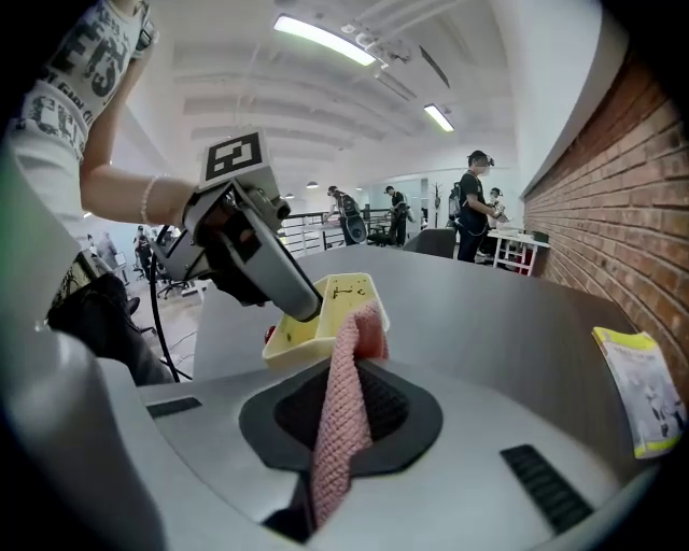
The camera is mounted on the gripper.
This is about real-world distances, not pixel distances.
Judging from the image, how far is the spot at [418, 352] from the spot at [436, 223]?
5377 mm.
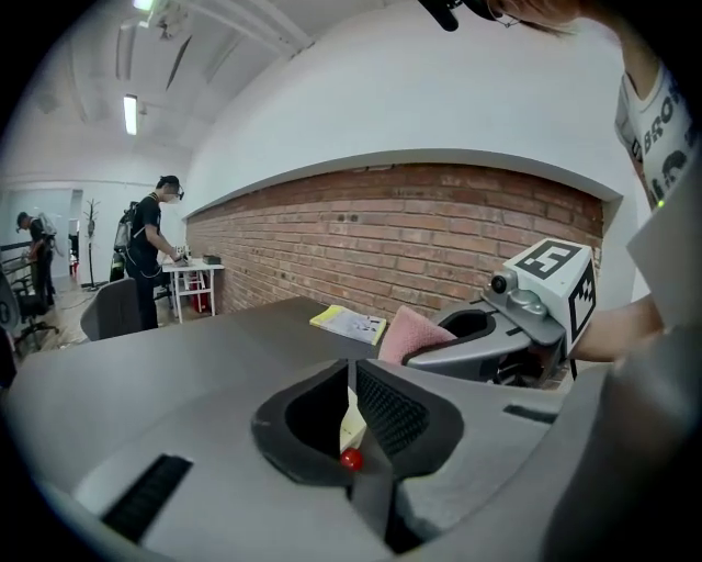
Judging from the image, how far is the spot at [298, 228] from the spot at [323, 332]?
636 mm.
